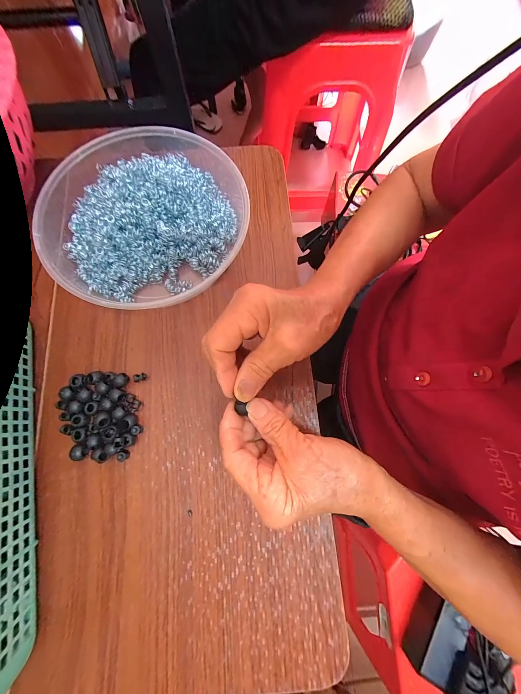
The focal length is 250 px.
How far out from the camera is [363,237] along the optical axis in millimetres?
227

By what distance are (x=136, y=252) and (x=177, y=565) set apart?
316 millimetres

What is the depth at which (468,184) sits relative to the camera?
0.650 feet

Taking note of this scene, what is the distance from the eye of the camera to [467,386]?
0.636 ft

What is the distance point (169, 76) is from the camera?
366 millimetres

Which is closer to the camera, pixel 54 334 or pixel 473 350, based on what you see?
pixel 473 350

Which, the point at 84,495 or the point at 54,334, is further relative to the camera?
the point at 54,334

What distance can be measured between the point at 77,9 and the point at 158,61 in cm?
13.3

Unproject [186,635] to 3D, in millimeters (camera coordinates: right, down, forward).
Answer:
(-65, 251, 219)

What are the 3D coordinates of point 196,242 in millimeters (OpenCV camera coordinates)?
(-72, -118, 285)

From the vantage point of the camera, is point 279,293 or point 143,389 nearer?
point 279,293

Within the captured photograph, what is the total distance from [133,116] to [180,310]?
39.3 cm

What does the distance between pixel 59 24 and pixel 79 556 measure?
2.251 feet

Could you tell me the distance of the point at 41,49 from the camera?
0.394 metres

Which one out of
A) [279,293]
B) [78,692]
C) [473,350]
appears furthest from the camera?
[78,692]

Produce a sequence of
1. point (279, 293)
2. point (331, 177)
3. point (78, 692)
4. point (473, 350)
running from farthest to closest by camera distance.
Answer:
point (331, 177) > point (78, 692) > point (473, 350) > point (279, 293)

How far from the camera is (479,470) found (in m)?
0.186

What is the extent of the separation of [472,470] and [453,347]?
0.094 m

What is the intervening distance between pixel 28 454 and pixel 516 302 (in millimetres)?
413

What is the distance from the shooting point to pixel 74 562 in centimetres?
23.4

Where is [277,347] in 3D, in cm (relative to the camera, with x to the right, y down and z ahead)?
(1.2, 0.0, 17.0)

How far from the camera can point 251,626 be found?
21.9 cm

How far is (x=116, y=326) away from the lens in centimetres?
28.6
